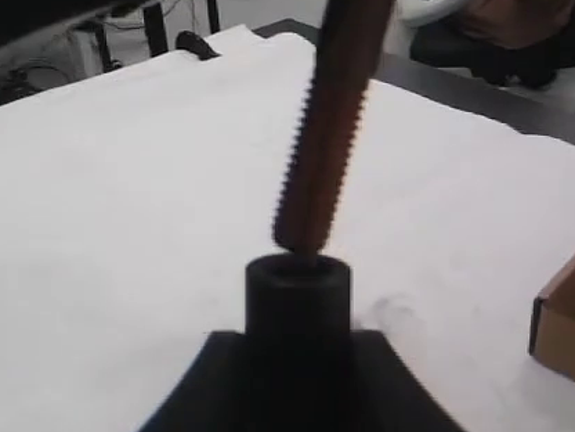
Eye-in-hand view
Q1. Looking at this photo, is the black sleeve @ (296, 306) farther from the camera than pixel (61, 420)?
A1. no

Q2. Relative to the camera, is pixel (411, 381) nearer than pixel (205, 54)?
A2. yes

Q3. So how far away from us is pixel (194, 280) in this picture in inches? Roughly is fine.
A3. 17in

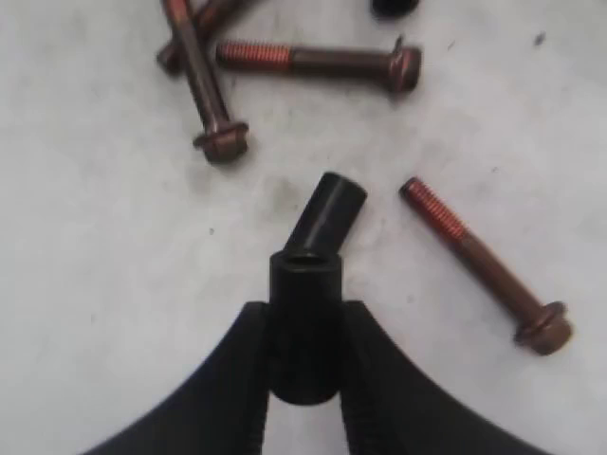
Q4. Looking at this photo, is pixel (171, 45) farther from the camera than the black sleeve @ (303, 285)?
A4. yes

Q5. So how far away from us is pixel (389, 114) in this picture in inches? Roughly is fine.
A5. 7in

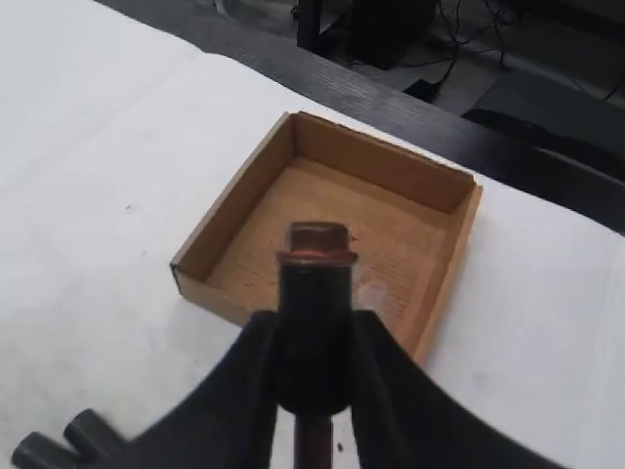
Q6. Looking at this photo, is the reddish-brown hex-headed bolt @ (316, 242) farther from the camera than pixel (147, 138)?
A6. no

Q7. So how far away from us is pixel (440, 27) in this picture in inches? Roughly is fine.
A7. 66in

